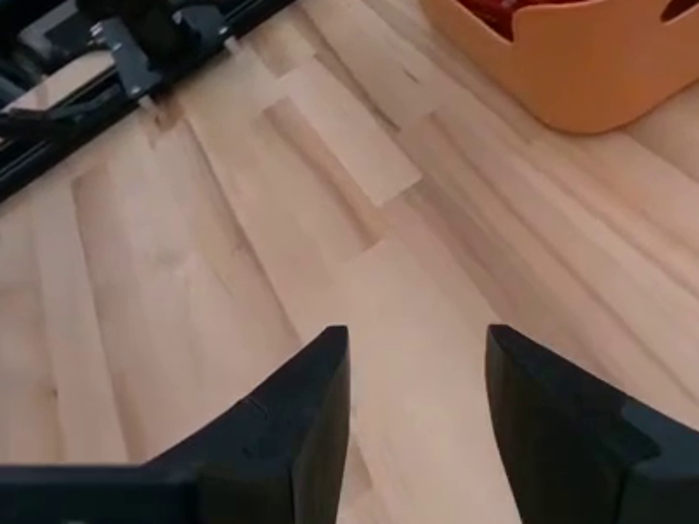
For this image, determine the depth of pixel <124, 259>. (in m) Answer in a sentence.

Measured from the camera, pixel <124, 259> is 0.489m away.

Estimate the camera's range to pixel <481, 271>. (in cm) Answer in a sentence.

Seen from the camera, pixel <481, 271> lies at a depth of 35.5cm.

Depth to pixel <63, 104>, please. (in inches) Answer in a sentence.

From where the picture was taken, pixel <63, 104> is about 24.9in away.

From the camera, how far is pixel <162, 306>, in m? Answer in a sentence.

In this image, the depth of pixel <162, 306> is roughly 0.442m.

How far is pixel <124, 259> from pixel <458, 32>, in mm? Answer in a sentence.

distance from pixel <124, 259> to pixel <458, 32> is roughly 334mm

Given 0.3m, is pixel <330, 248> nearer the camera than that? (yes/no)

No.

